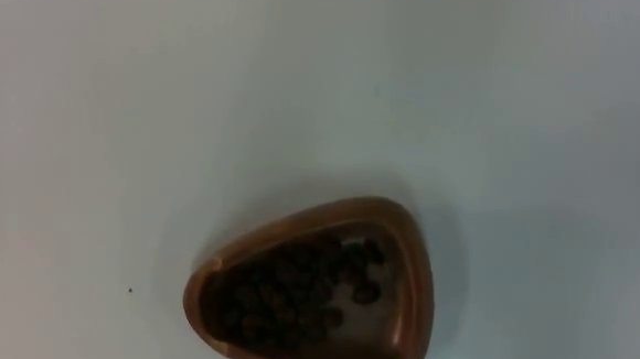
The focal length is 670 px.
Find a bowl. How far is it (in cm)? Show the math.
Location: (373, 354)
Edge pixels: (183, 296), (433, 296)
Size in pixels = 433 - 183 = 250 px
Real size ≈ 9.7 cm
Distance = focal length × real size / size in pixels = 670 × 9.7 / 250 = 26.0 cm
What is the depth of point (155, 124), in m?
0.272
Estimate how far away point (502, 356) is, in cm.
27.5
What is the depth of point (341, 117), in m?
0.270
